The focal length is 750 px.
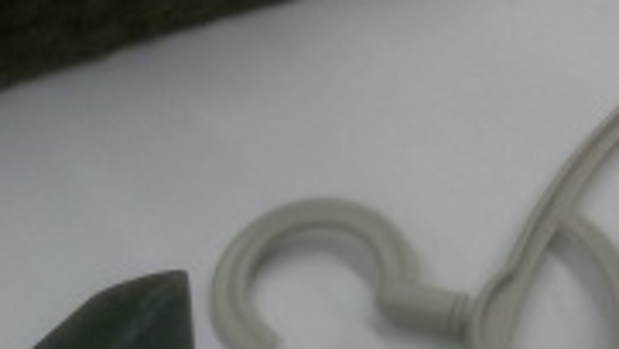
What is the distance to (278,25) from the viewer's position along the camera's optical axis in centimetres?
37.9

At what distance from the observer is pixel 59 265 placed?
10.18 inches

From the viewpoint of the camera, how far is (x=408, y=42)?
0.360 metres

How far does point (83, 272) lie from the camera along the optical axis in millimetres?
255

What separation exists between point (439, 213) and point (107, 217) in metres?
0.118

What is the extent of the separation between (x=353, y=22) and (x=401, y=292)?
0.190 metres

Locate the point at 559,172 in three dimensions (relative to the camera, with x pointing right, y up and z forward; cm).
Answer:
(9.2, 0.1, 26.7)

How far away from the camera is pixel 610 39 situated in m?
0.352

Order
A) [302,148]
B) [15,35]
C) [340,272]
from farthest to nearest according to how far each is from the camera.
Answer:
[15,35]
[302,148]
[340,272]

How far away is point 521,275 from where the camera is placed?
23.0 centimetres

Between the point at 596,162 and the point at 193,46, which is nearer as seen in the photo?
the point at 596,162

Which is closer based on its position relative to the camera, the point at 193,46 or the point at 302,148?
the point at 302,148

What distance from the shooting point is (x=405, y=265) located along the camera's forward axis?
0.233m

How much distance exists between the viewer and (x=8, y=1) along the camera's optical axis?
32.8cm

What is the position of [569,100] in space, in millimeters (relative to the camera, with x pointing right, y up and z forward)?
(113, 32, 316)

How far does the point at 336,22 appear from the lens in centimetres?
37.8

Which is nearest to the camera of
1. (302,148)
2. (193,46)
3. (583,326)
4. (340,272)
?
(583,326)

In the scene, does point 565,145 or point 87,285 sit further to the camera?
point 565,145

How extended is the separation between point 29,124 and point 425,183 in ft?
0.538

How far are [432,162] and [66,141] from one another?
14.5cm

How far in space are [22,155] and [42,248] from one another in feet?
0.185

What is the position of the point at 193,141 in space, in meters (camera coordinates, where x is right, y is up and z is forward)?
(-0.045, 0.012, 0.308)

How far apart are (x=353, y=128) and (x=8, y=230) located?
13.3cm
